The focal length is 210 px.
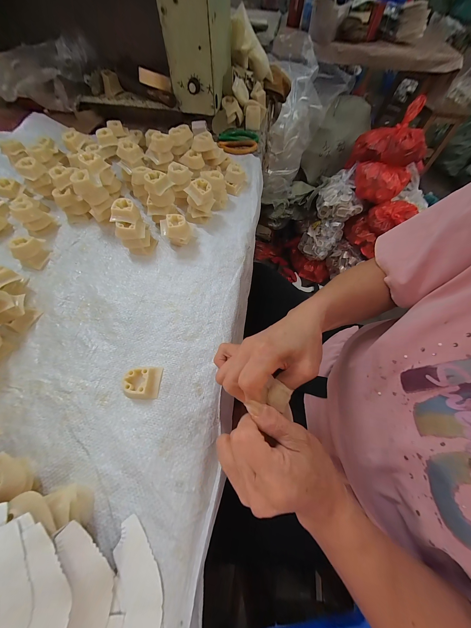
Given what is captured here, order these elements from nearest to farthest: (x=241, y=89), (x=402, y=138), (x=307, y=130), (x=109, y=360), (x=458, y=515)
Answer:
(x=458, y=515) < (x=109, y=360) < (x=241, y=89) < (x=402, y=138) < (x=307, y=130)

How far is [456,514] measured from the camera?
14.7 cm

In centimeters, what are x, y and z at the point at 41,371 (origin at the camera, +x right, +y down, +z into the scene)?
(-24.7, 7.3, 26.5)

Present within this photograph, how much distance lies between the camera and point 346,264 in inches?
41.93

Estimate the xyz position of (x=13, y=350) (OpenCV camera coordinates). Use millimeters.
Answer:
(-301, 49, 282)

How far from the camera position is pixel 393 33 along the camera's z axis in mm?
1044

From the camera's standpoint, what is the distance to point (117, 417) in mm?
244

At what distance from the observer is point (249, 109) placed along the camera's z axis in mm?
547

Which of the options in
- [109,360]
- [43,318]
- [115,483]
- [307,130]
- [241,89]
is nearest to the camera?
[115,483]

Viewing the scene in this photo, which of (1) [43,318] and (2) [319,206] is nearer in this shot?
(1) [43,318]

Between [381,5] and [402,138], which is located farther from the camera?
[381,5]

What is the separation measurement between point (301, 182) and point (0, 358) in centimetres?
130.8

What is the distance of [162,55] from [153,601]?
0.934 m

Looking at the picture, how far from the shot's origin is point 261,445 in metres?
0.150

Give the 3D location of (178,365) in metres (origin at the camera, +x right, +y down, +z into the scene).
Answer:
(-0.075, 0.068, 0.273)

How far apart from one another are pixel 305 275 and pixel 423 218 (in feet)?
3.290

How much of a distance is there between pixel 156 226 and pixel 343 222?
101.6cm

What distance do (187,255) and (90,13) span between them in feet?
2.189

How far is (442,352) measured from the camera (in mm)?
182

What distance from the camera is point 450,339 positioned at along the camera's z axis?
178 millimetres

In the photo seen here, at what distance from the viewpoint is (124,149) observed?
1.241ft

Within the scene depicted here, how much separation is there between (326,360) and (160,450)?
28.8 centimetres
